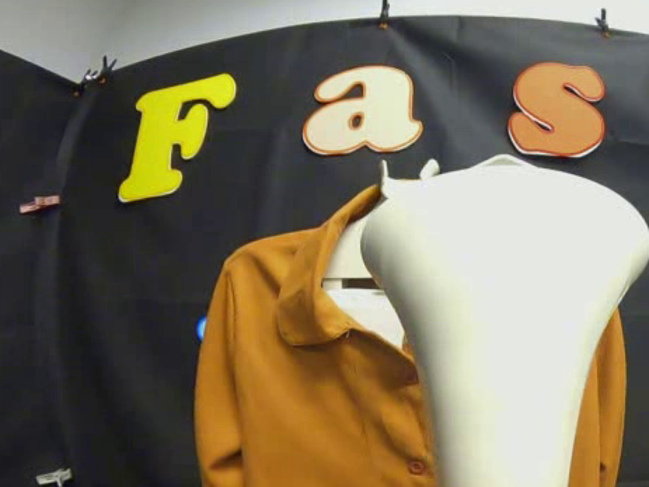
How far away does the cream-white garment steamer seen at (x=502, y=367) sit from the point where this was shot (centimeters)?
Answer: That's 10.1 cm.
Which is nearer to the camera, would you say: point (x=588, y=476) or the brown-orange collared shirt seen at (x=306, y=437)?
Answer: Point (x=588, y=476) is nearer the lens.
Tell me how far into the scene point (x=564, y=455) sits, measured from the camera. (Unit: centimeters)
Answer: Around 9.3 cm.
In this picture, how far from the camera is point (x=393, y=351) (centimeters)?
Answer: About 38.1 cm.
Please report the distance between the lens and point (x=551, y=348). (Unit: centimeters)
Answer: I'd estimate 10.1 cm.
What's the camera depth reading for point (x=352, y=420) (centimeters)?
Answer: Roughly 39.1 cm from the viewpoint.
